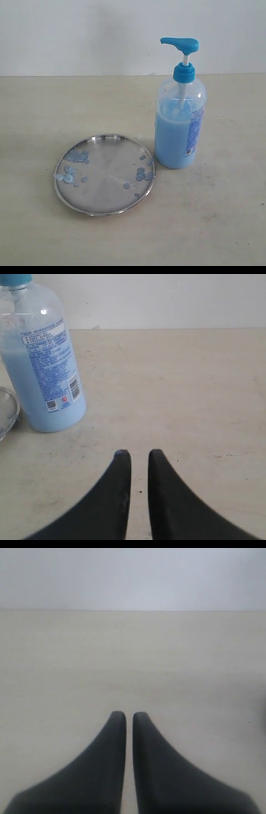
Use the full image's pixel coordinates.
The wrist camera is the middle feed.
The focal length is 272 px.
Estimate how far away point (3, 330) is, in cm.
30.0
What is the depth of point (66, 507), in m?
0.297
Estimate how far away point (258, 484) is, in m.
0.304
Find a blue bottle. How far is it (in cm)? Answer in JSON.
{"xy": [41, 362], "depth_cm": 32.7}
